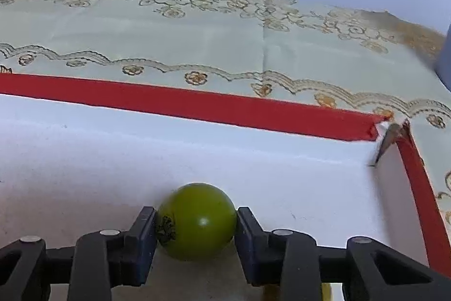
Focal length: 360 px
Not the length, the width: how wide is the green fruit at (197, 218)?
3.0 centimeters
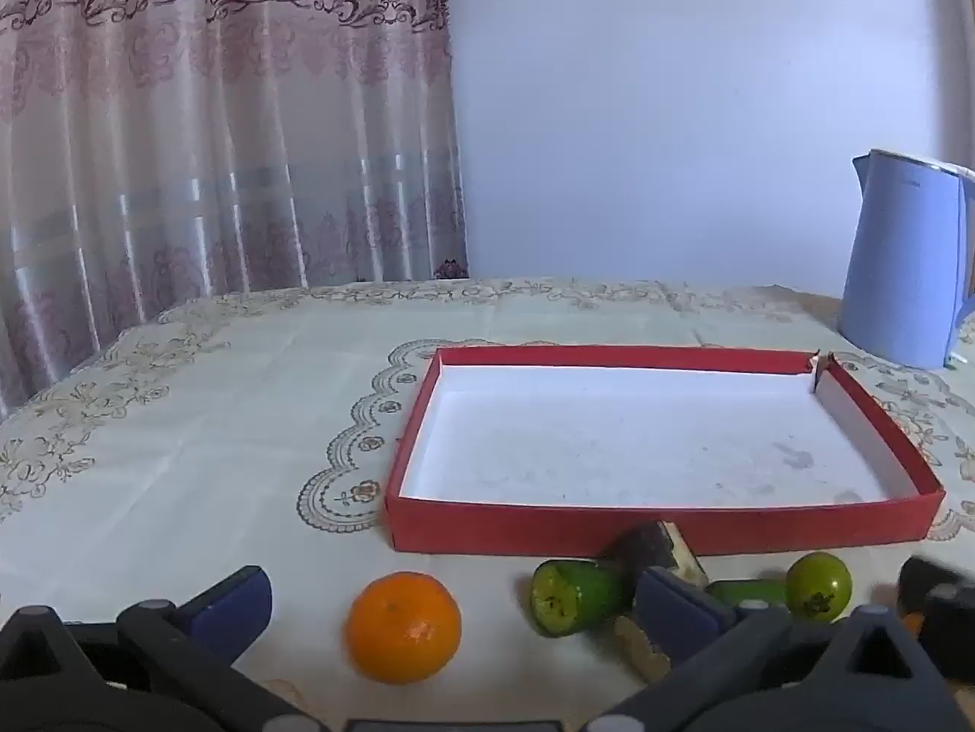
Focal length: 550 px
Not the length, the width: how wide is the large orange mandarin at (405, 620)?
4.4 centimeters
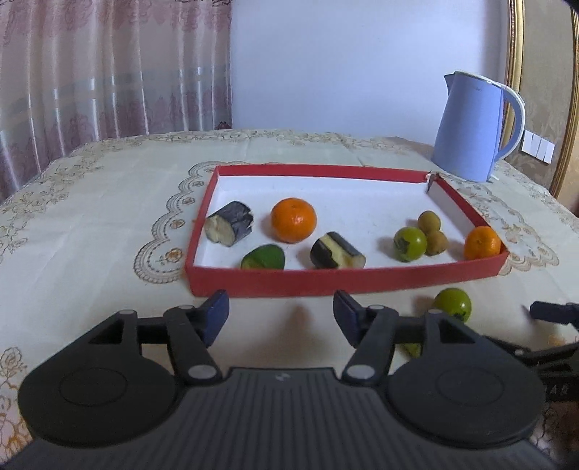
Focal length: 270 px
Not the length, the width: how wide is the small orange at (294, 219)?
4.2 centimeters
